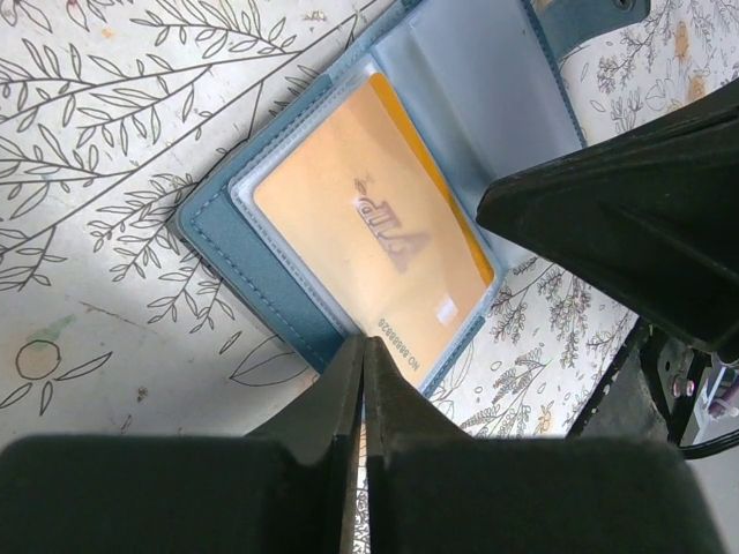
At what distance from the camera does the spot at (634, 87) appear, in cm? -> 25.8 centimeters
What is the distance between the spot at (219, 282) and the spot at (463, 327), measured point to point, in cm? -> 8.9 centimeters
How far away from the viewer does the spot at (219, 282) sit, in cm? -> 12.8 centimeters
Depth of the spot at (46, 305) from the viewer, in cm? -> 10.5 centimeters
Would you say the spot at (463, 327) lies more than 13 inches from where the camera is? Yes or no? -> no
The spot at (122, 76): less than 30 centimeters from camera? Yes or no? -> yes
